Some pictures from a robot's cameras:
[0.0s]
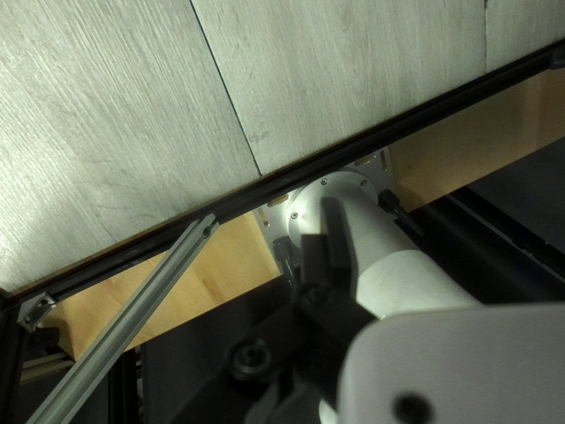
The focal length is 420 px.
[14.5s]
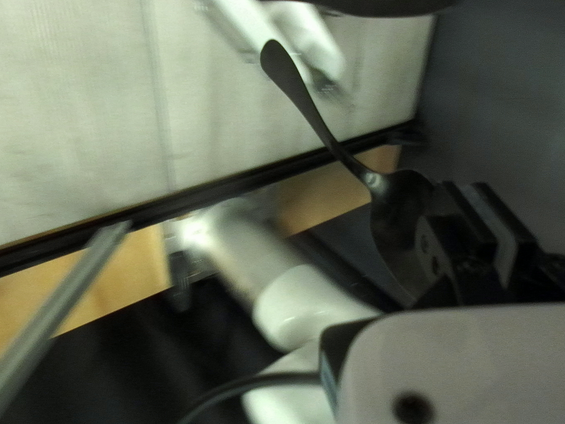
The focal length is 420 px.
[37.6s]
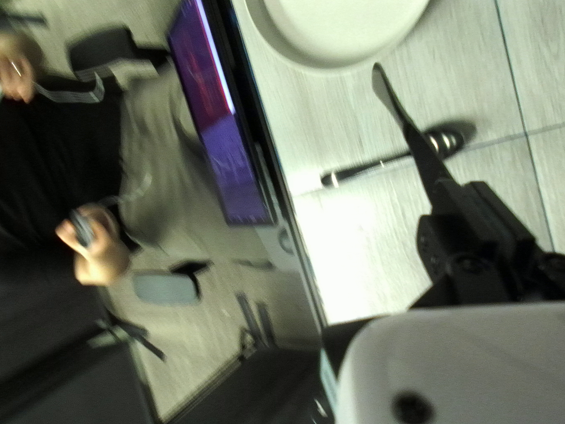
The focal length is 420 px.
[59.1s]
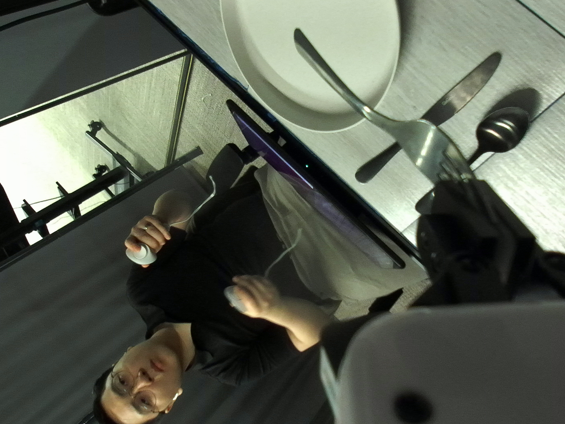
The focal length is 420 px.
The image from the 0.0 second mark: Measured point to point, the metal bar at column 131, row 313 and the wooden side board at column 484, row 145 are 49.3 centimetres apart.
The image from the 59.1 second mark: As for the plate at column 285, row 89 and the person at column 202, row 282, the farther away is the person.
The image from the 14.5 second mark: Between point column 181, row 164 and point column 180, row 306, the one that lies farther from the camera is point column 180, row 306.
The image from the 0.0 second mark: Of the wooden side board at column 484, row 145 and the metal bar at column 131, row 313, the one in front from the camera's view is the metal bar.
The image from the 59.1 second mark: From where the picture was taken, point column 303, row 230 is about 112.5 centimetres away.
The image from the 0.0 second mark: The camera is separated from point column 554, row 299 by 70.4 centimetres.
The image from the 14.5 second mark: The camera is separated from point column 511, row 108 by 63.0 centimetres.
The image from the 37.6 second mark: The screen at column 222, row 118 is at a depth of 65.5 centimetres.
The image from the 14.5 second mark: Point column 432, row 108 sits 73.3 centimetres from the camera.
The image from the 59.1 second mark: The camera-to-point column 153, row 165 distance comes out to 325.4 centimetres.
